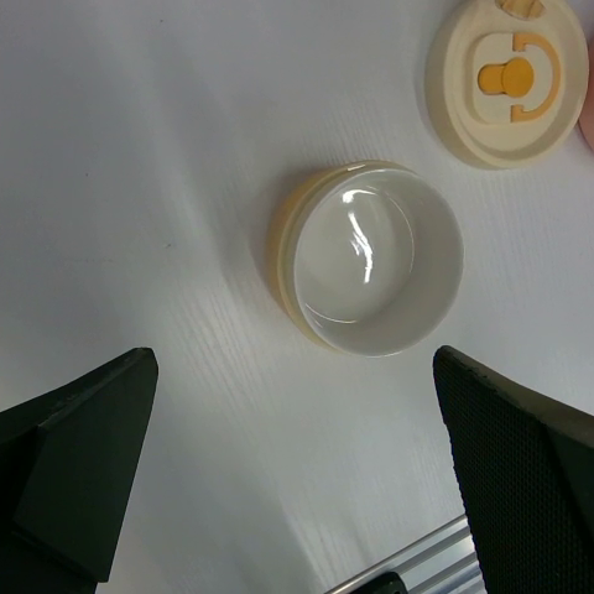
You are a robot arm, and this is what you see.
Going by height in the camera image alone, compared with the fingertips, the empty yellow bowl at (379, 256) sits higher.
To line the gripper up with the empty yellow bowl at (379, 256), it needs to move 5.8 cm to the right.
